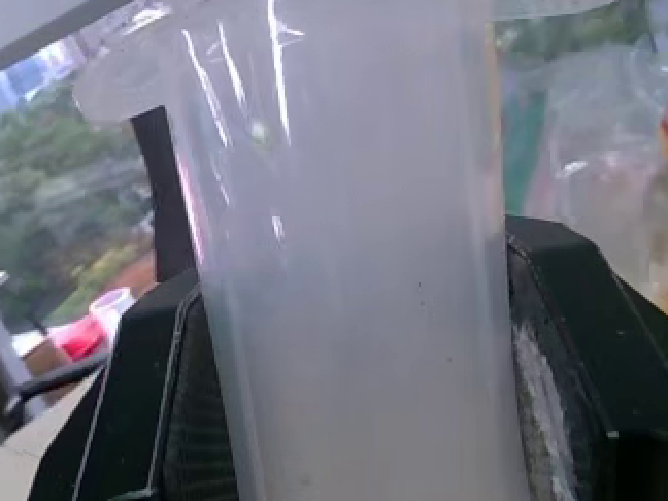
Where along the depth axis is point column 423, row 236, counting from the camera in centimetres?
7.8cm
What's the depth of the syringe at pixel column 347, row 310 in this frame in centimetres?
7.8cm
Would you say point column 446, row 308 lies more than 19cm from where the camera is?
no
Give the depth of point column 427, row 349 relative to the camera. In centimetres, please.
8.0cm
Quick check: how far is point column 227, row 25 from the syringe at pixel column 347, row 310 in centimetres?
2.9cm
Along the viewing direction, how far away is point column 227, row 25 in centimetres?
7.4cm
